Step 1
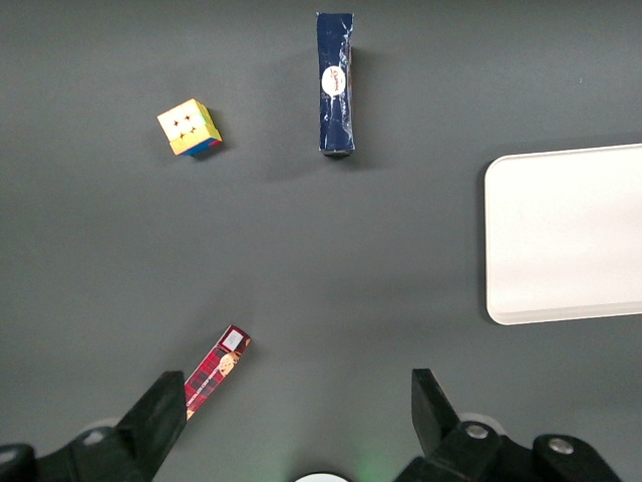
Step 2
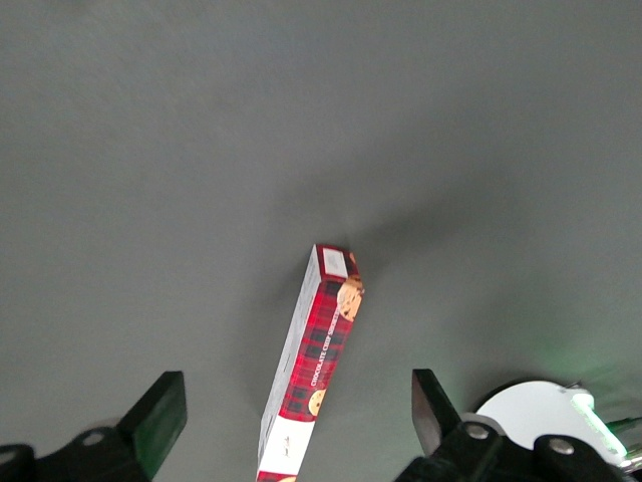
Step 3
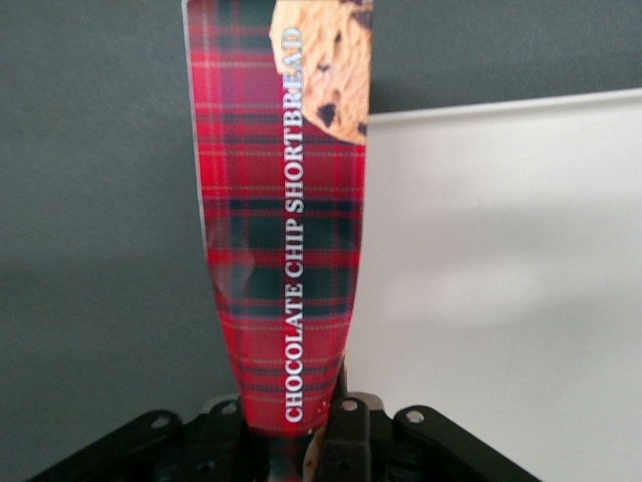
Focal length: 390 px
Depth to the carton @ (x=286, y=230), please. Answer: 8.6 centimeters
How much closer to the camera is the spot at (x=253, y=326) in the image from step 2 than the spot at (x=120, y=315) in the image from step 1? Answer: 20.6 centimeters
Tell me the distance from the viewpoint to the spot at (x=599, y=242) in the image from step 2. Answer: 42.7 centimeters
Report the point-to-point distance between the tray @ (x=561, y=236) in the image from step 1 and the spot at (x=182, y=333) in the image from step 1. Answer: 62.2 centimeters
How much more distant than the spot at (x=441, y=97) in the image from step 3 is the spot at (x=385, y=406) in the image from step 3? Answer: 3.8 centimeters
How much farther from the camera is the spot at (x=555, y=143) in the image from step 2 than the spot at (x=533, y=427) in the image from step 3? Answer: 15.1 centimeters
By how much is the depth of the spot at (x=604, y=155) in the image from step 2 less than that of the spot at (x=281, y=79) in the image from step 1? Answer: 17.2 centimeters
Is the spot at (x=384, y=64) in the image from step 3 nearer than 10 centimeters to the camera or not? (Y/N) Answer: N
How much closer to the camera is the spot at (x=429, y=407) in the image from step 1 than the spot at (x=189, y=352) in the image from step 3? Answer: 10.2 centimeters
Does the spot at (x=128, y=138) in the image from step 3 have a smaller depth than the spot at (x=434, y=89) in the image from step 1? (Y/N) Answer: Y
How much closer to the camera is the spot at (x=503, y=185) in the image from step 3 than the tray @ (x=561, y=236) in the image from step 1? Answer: 40.3 centimeters
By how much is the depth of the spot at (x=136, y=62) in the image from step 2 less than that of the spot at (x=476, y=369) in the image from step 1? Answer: 32.1 centimeters
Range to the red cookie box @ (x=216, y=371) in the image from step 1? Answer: 55.7 centimeters
